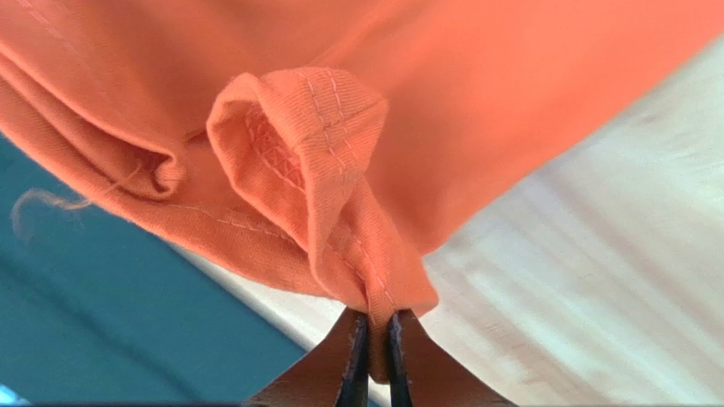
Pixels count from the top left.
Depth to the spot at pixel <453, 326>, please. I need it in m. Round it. 0.24m
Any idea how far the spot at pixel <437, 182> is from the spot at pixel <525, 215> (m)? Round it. 0.04m
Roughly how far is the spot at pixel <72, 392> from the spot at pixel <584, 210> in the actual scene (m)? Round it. 0.25m
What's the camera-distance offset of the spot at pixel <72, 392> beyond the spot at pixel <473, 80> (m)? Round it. 0.06m
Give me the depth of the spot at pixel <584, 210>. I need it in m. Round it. 0.22m
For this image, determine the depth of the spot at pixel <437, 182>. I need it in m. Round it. 0.21m
